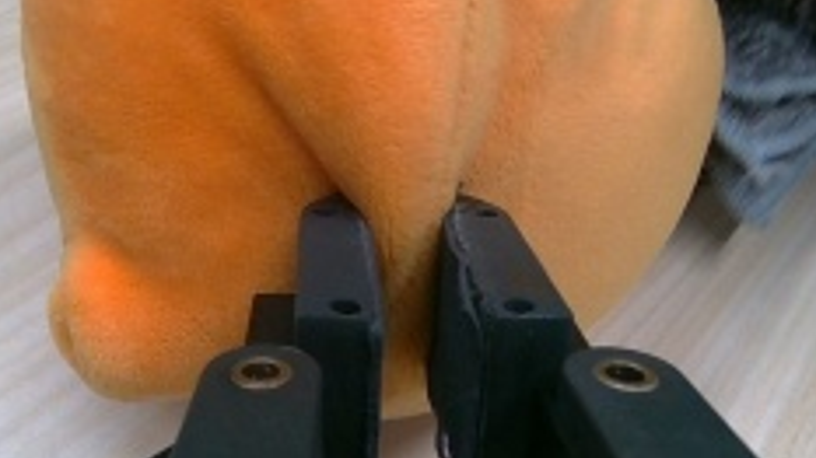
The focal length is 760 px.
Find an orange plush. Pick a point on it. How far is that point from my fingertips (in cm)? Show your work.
Where the fingertips would meet: at (397, 271), depth ≈ 11.4 cm
Orange plush: at (344, 26), depth ≈ 8.9 cm
Forward = object depth - fingertip depth = 8.9 - 11.4 = -2.5 cm
Right of the fingertips ≈ -0.8 cm
Down from the fingertips ≈ -3.0 cm
Straight-line distance = √(forward² + right² + down²) = √((-2.5)² + (-0.8)² + (-3.0)²) = 4.0 cm
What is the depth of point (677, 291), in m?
0.185
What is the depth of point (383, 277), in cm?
9.7
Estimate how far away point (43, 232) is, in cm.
18.2
